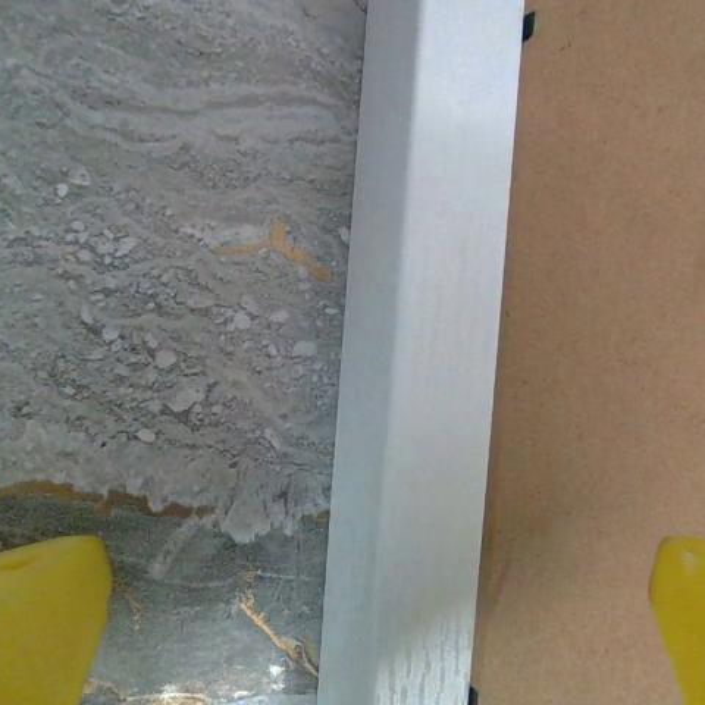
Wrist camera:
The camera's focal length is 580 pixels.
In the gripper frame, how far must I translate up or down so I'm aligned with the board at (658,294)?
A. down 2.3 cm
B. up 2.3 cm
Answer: B
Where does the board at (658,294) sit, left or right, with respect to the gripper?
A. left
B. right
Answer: B
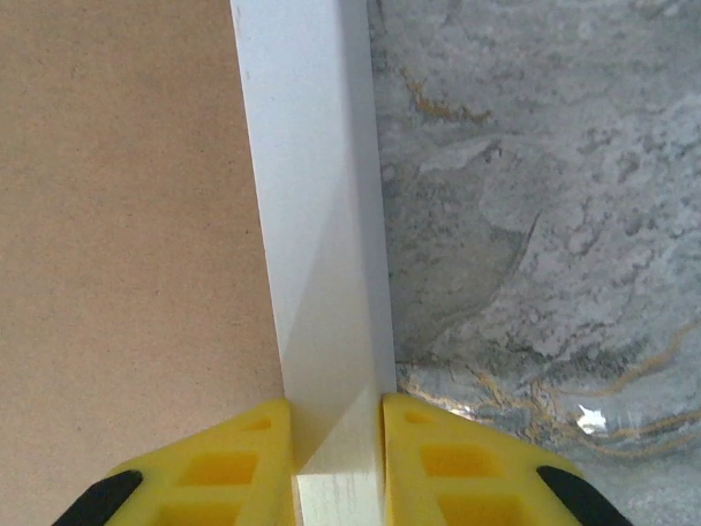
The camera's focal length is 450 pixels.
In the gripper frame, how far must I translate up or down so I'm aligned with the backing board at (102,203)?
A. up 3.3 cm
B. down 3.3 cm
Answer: A
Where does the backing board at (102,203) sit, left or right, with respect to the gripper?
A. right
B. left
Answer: B
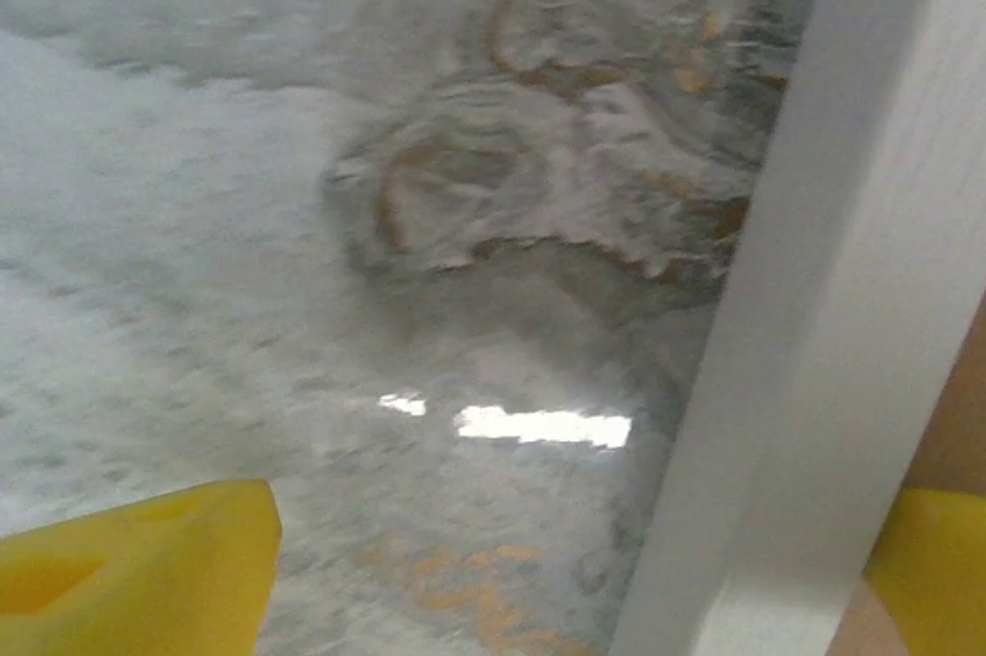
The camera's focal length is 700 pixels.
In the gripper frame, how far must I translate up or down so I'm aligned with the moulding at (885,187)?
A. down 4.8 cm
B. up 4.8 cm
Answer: B
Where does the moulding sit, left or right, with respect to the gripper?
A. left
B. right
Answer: B
